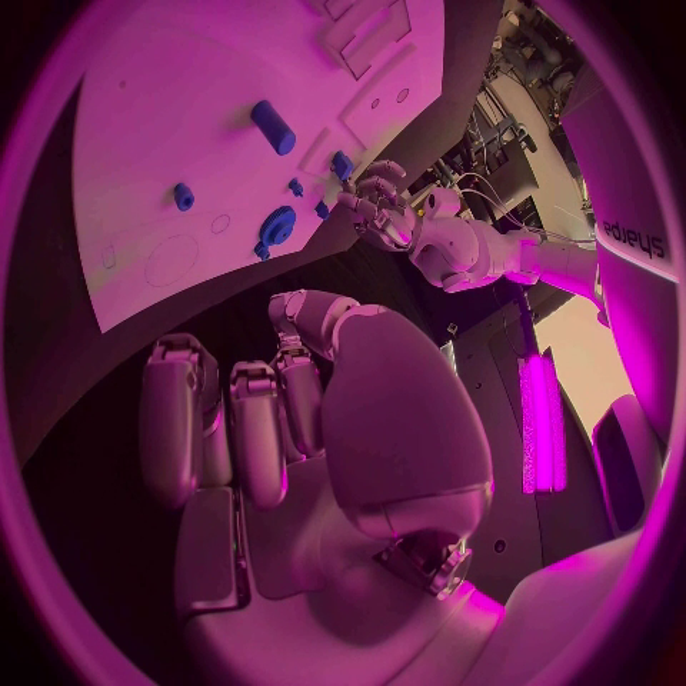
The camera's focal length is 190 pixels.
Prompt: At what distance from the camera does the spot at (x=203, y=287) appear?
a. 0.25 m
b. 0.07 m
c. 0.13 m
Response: a. 0.25 m

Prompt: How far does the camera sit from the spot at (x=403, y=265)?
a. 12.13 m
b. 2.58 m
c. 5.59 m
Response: b. 2.58 m

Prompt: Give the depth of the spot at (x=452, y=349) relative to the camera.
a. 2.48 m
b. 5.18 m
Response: a. 2.48 m

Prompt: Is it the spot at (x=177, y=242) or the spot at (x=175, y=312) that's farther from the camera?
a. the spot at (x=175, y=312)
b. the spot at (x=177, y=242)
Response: a. the spot at (x=175, y=312)

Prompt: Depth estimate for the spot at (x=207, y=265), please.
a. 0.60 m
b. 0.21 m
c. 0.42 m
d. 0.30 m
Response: b. 0.21 m

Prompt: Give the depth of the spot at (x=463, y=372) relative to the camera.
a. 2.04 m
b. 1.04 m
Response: a. 2.04 m

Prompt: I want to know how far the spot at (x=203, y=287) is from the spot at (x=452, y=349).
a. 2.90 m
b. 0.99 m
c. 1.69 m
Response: a. 2.90 m

